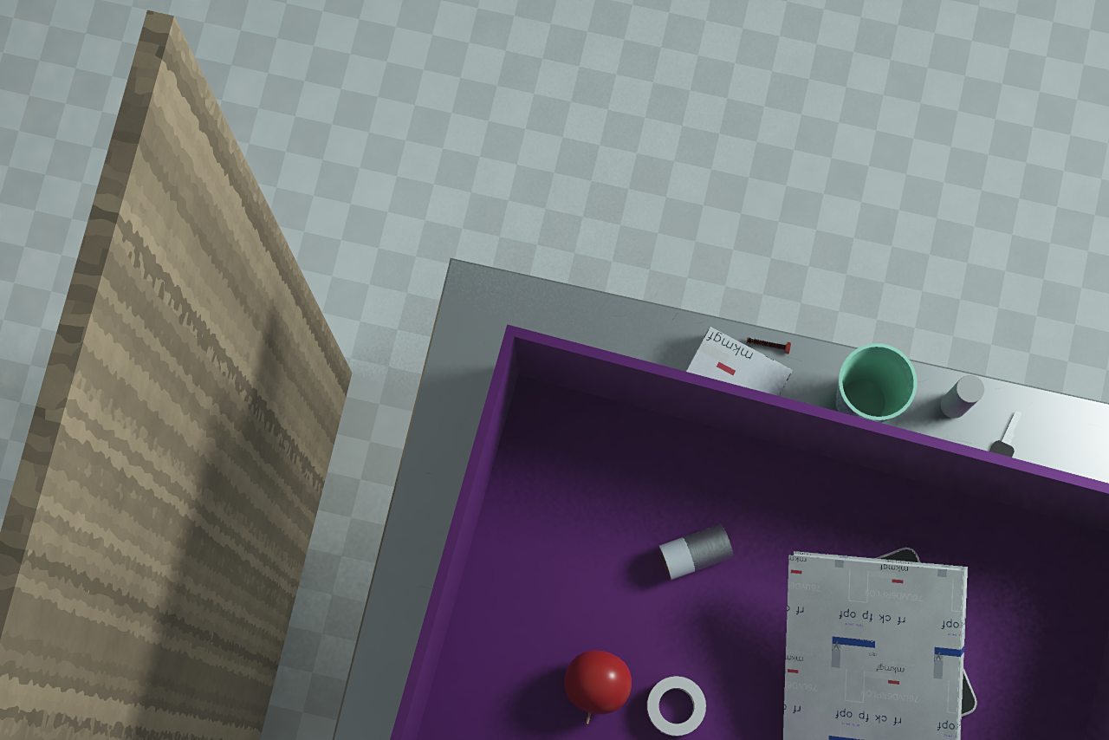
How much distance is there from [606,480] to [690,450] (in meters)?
0.084

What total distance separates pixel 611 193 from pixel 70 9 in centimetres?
78.9

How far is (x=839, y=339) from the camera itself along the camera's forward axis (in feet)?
9.131

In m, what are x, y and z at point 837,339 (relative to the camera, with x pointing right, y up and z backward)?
(0.377, 0.041, -2.783)

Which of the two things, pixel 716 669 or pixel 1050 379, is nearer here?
pixel 716 669

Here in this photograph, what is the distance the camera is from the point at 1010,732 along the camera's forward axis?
1886mm

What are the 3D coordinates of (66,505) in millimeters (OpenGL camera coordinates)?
(-351, -98, -1504)

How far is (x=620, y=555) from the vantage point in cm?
191.9

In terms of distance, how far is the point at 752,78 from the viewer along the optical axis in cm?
285.6

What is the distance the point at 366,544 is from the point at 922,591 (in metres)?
1.092

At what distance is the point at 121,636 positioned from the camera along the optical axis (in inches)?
69.76

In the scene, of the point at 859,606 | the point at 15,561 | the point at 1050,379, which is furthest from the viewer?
the point at 1050,379

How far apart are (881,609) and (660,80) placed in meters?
1.217

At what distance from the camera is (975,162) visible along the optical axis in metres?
2.831

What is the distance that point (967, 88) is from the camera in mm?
2852

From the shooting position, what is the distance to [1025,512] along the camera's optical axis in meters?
1.926

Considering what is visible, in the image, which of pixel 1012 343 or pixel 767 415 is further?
pixel 1012 343

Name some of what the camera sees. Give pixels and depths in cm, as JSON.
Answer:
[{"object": "bolt", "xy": [770, 344], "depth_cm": 195.3}, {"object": "battery", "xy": [696, 551], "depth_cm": 188.7}]
